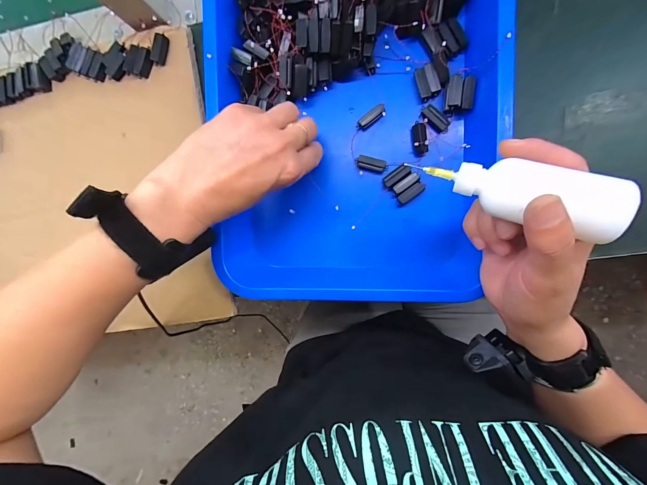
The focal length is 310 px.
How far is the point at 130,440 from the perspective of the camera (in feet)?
3.837

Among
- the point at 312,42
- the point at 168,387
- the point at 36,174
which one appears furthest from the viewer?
the point at 168,387

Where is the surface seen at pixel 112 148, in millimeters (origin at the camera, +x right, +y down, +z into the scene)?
(-345, -153, 513)

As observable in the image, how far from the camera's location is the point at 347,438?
0.218m

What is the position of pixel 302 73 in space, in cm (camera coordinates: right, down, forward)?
(-2.0, -16.0, 29.5)

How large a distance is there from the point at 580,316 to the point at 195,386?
1.314 m

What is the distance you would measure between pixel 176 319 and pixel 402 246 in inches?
10.08

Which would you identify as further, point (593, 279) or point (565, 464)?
point (593, 279)

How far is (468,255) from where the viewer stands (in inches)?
10.98

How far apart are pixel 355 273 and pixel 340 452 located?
0.162 meters

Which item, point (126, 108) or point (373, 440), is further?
point (126, 108)

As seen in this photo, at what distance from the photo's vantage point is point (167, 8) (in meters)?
0.335

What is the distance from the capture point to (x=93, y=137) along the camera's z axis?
1.580 ft

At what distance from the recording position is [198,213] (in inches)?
9.13

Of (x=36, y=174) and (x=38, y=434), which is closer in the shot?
(x=36, y=174)

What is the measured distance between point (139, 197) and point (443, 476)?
0.274m

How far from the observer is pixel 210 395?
3.723ft

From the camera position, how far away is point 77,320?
203 mm

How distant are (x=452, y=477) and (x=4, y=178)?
22.32 inches

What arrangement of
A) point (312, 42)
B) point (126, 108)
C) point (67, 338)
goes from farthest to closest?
point (126, 108), point (312, 42), point (67, 338)

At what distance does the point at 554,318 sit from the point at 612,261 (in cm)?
103.7

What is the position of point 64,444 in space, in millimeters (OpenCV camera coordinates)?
(-966, 753, 1167)

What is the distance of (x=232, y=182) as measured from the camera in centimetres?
23.4
